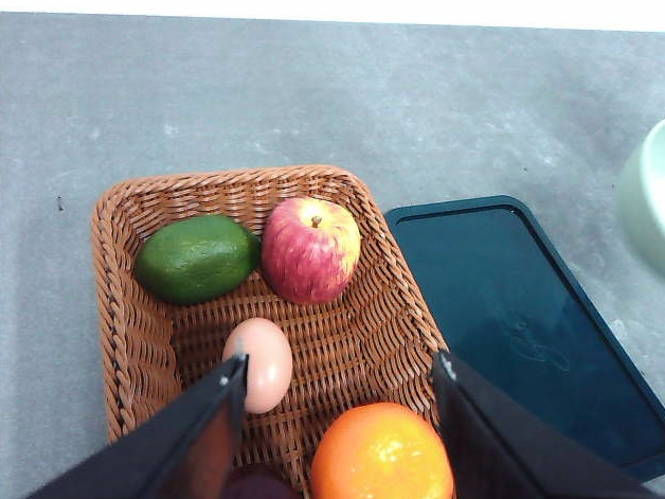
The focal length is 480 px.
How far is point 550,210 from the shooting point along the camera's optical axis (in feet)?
1.660

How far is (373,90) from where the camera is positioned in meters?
0.581

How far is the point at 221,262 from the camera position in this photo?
0.326 metres

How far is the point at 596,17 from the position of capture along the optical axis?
2.661 feet

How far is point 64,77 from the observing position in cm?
48.8

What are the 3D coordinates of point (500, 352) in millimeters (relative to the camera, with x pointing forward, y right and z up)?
(383, 135, -83)

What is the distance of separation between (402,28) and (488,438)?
0.704 m

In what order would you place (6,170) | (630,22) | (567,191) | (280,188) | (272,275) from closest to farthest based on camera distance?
(272,275), (280,188), (6,170), (567,191), (630,22)

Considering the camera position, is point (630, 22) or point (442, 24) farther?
point (630, 22)

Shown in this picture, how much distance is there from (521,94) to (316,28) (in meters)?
0.289

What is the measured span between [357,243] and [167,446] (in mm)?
262

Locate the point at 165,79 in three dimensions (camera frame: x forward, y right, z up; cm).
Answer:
(51.7, -17.6, 17.9)

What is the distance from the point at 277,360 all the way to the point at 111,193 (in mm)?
161

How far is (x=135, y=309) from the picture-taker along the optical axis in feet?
0.990

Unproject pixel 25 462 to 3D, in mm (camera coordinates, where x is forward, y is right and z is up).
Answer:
(282, -177, -123)

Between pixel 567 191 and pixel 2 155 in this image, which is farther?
pixel 567 191

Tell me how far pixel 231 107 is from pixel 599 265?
0.407 metres

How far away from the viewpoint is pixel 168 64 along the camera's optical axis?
1.752 ft

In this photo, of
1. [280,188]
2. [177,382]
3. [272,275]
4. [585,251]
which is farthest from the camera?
[585,251]

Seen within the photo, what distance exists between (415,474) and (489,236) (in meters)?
0.271

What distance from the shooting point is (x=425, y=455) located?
0.255 metres

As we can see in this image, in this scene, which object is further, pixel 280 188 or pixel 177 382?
pixel 280 188

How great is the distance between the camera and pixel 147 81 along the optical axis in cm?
51.0
